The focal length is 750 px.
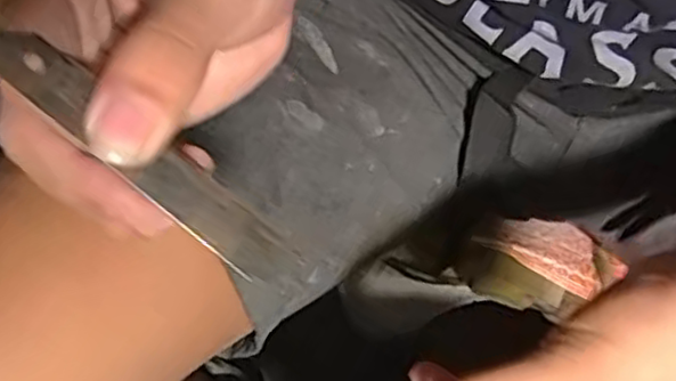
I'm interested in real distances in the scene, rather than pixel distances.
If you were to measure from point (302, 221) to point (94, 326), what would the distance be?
0.395 feet

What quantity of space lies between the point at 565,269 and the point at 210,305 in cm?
29.2

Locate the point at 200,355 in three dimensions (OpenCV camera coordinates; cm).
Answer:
(-6.8, 8.0, 36.0)

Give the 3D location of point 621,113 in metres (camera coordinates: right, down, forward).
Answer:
(0.149, -0.041, 0.407)

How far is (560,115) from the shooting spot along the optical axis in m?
0.412

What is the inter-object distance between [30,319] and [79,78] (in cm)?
13.1

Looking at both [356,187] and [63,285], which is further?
[356,187]

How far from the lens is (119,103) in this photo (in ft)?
0.584

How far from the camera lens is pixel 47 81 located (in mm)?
180

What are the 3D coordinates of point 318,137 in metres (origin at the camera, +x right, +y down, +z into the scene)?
(-0.011, -0.027, 0.376)

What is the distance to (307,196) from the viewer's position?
372 millimetres

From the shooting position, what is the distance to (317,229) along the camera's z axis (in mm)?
383

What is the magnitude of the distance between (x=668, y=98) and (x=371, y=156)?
160mm

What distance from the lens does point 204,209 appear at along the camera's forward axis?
192mm

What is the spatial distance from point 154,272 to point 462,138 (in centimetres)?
21.0

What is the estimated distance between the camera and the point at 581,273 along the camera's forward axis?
1.760ft

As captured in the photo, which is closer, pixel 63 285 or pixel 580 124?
pixel 63 285

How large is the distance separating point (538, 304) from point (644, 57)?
224 mm

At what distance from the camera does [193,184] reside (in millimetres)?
192

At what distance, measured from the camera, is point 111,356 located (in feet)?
0.977

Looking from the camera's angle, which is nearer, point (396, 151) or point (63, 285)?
point (63, 285)
